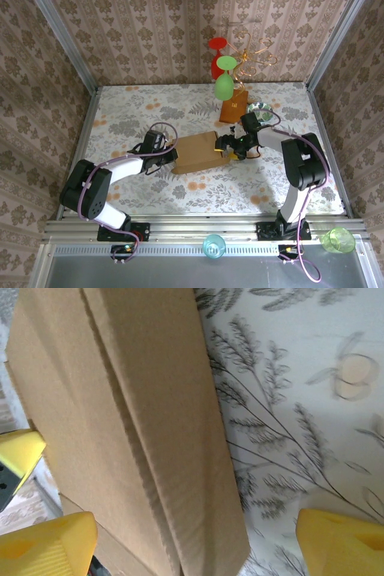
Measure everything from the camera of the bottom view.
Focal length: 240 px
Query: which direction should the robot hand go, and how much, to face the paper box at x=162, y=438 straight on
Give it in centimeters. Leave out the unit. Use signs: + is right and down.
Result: (-1.2, -3.6)
